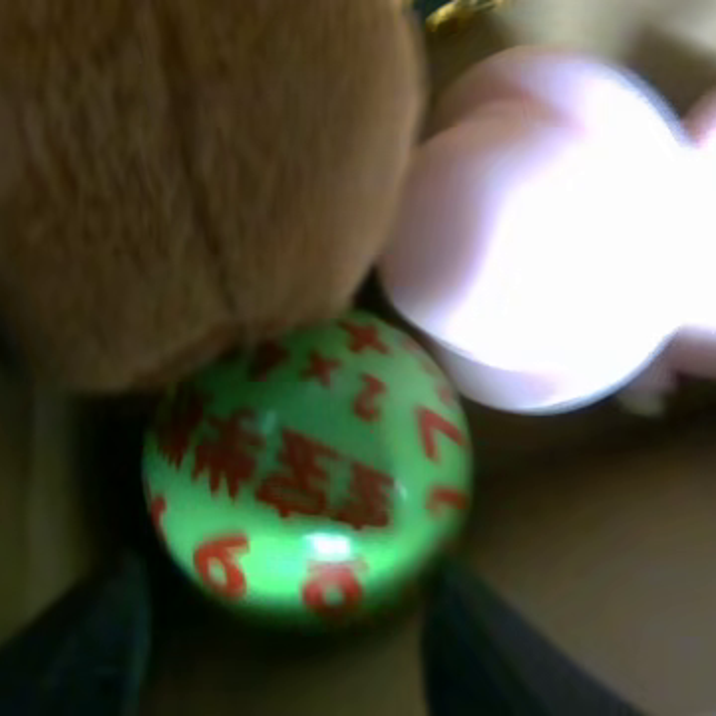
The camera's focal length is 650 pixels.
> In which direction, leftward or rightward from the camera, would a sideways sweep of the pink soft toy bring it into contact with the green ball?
leftward
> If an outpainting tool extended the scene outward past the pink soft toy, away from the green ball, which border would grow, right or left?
right
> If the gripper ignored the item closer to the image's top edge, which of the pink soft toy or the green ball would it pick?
the green ball
